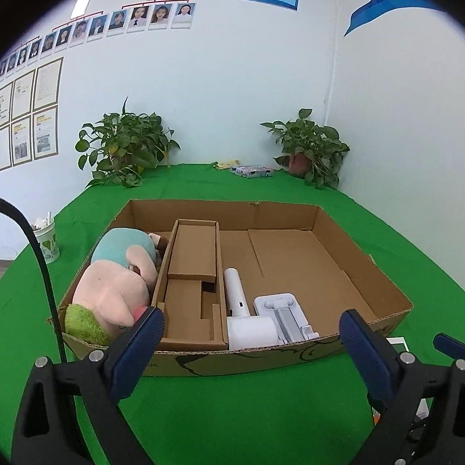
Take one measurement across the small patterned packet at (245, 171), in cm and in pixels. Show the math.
Real size ≈ 21.5 cm
Edge pixels: (229, 171), (274, 172)
Size in the image = √((274 - 229)² + (172 - 171)²) = 45 px
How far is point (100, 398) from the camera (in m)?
0.04
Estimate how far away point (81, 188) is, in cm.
98.9
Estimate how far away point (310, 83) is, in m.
0.96
